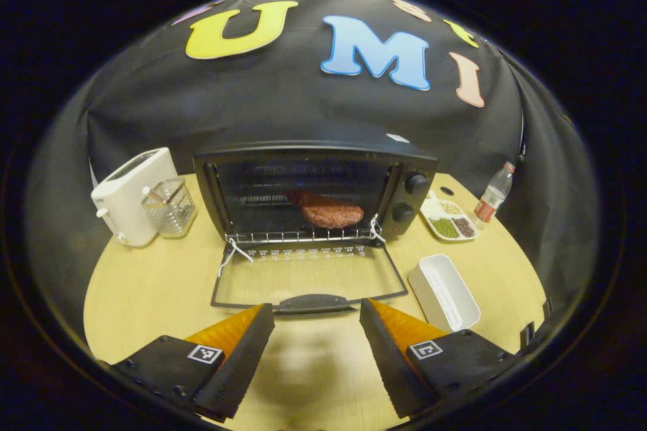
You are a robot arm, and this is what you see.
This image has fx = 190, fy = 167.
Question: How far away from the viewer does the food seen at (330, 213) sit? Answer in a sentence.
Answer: The food seen at (330, 213) is at a depth of 0.299 meters.

